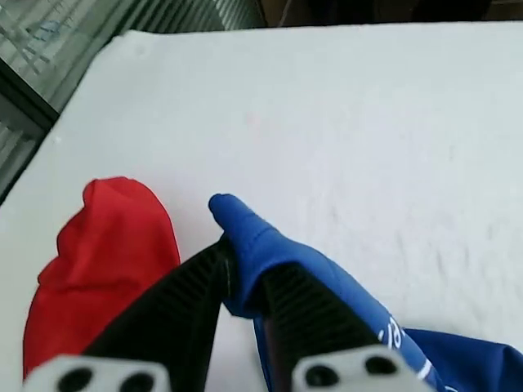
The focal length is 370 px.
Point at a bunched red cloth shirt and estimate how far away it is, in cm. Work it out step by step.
Pixel: (99, 261)
Endpoints: (27, 320), (159, 201)
Size in the image = sqrt((159 - 27)**2 + (320 - 201)**2) = 178 px
Physical size ~ 16.9 cm
Depth = focal length * physical size / size in the image = 370 * 16.9 / 178 = 35.1 cm
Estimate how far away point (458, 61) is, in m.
0.42
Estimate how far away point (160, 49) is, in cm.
58.7
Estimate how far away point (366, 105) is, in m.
0.42
